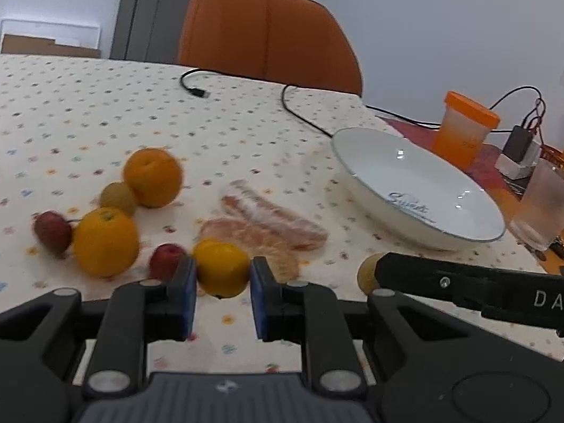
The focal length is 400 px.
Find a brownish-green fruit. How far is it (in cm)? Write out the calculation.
Position in the image: (117, 196)
Endpoints: (102, 191), (137, 202)
Apparent span = sqrt((137 - 102)^2 + (202 - 191)^2) = 37 px
Actual span ≈ 2.4 cm
Depth = focal length * actual span / apparent span = 400 * 2.4 / 37 = 25.9 cm
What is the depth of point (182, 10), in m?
1.632
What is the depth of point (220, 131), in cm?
41.2
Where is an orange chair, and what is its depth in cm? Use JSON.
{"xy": [267, 31], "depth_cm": 79.6}
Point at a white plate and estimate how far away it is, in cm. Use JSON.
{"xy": [416, 184], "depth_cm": 41.7}
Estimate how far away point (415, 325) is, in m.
0.081
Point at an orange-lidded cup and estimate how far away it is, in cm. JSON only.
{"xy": [463, 131], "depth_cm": 52.4}
